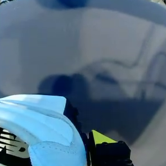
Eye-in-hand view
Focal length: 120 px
- What depth does the camera see the surface at (x=127, y=123) at, in cm?
- 22.5cm
- Is the surface at (x=110, y=36) less than 20cm from the camera? Answer yes or no.
- no
- How far is the surface at (x=0, y=78) away from the surface at (x=127, y=123), in cm?
- 28.2cm
- Work out how far the surface at (x=97, y=30) is from the camera's viewpoint. Report lengths in cm.
- 23.8cm
- Compute the depth of the surface at (x=0, y=78) in camera coordinates. Report lengths in cm.
- 20.5cm
